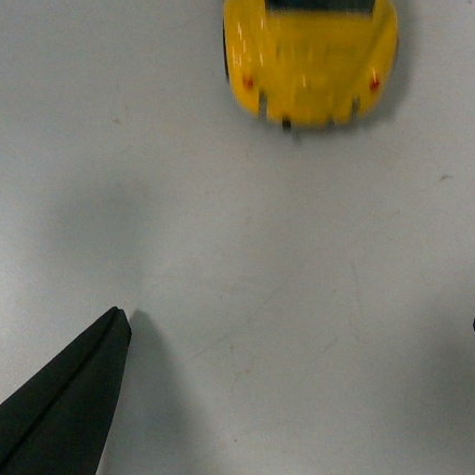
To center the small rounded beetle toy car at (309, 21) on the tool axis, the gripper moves 0.007 m to the right and 0.059 m up.
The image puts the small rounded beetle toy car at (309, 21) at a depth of 0.105 m.
